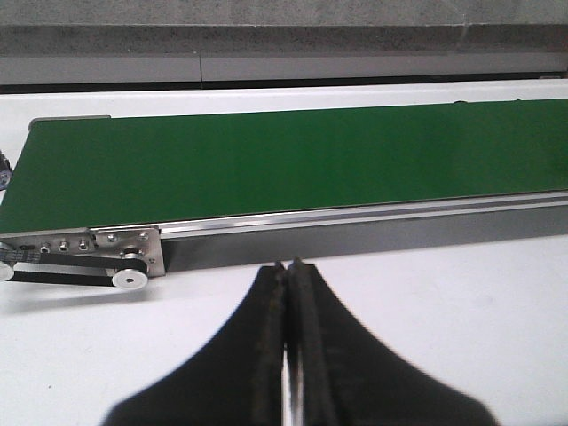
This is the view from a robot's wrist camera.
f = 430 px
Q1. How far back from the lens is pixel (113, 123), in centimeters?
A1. approximately 45.0 cm

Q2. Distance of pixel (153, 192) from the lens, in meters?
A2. approximately 0.387 m

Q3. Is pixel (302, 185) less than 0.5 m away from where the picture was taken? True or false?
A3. true

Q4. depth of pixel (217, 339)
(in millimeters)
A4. approximately 80 mm

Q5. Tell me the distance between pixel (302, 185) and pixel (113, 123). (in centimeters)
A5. approximately 20.8 cm

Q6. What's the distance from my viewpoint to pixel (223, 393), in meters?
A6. approximately 0.062 m

